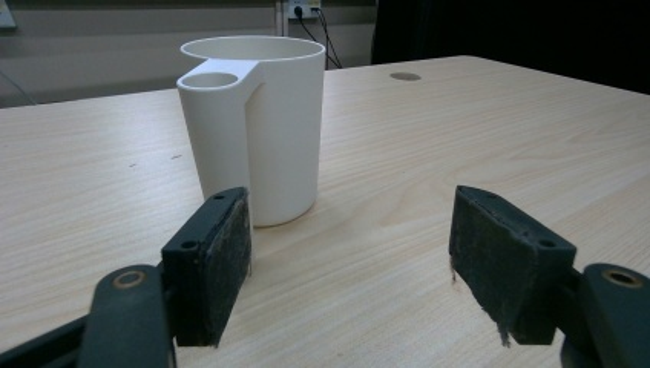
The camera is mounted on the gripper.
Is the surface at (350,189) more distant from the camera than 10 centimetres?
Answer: yes
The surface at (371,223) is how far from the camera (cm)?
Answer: 20.7 centimetres
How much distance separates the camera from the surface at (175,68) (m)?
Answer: 1.456 metres
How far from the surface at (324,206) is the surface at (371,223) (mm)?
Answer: 34 millimetres
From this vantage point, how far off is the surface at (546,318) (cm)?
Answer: 6.9 centimetres
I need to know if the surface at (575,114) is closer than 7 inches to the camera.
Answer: no
